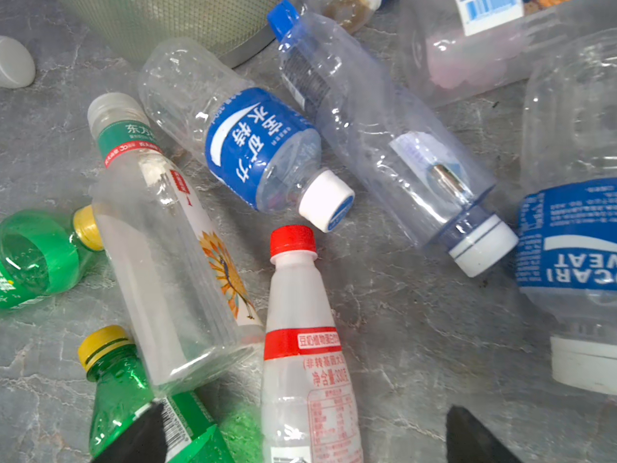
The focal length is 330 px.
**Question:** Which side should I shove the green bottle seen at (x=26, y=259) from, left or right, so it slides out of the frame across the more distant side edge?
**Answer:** Left.

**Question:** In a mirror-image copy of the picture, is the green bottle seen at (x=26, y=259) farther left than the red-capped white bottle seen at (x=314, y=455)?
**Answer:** No.

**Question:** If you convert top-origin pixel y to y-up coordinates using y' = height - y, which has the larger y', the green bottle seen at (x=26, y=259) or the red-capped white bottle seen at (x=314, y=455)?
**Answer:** The green bottle.

